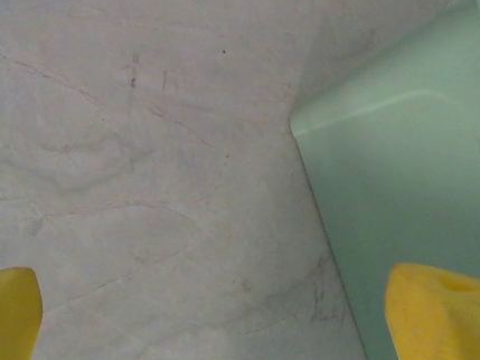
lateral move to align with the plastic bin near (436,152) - right by 111 millimetres
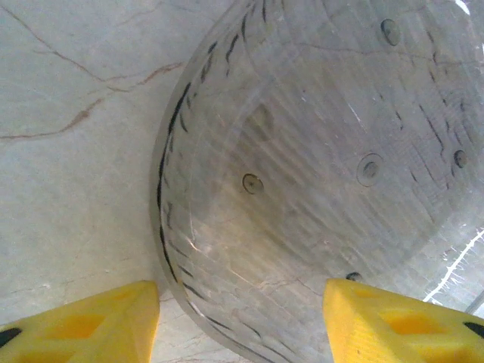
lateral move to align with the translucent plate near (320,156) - right by 27 millimetres
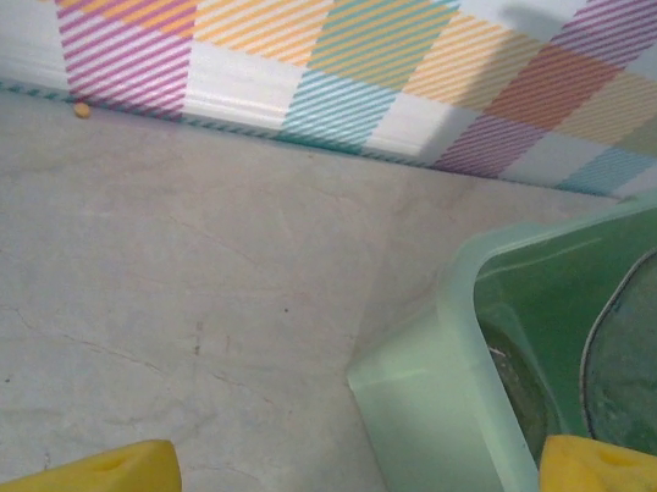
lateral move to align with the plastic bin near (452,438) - right by 54 millimetres
